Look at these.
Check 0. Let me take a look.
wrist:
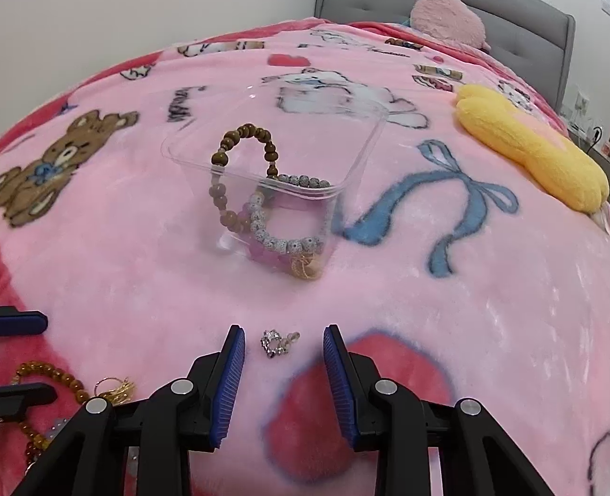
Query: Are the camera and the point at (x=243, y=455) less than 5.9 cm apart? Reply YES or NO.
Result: NO.
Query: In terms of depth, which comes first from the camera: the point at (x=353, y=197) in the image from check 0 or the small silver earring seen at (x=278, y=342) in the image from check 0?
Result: small silver earring seen at (x=278, y=342) in the image from check 0
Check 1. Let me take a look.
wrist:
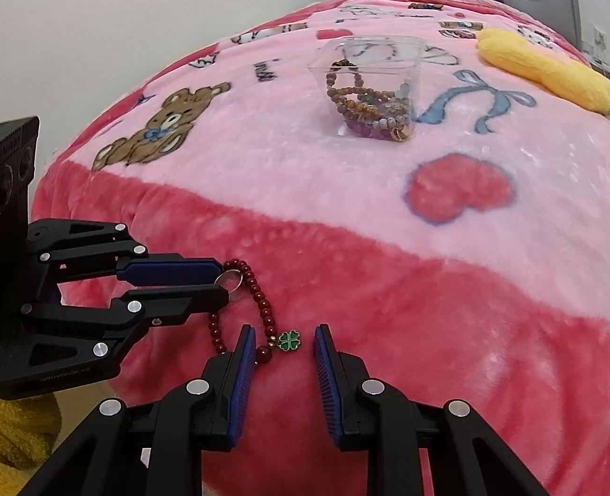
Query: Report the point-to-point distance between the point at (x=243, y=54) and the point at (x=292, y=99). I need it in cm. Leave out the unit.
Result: 38.2
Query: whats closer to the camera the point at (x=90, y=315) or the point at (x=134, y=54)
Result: point at (x=90, y=315)
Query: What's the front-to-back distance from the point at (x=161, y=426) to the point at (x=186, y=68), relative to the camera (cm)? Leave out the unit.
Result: 51.5
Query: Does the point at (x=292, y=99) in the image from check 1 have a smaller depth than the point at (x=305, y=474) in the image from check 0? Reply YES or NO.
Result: NO.
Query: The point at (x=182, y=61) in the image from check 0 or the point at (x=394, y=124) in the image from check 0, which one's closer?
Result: point at (x=394, y=124) in the image from check 0
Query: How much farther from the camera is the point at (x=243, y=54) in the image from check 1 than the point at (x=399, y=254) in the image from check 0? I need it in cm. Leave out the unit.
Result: 37.4
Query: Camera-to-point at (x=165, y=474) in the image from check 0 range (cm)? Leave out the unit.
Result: 4.2
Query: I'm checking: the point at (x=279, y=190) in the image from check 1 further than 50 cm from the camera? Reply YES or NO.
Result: NO.
